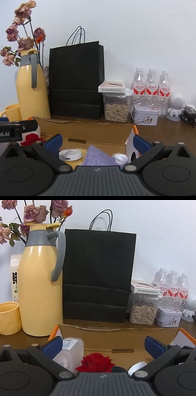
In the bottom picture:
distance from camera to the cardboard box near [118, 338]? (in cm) approximately 29.9 cm
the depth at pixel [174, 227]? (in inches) approximately 18.6 in
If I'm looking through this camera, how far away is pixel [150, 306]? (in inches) approximately 17.6 in
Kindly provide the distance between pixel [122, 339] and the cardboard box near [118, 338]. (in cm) approximately 1.1 cm
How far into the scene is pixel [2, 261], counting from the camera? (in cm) approximately 52.8 cm
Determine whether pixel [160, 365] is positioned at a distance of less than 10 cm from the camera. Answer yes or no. yes
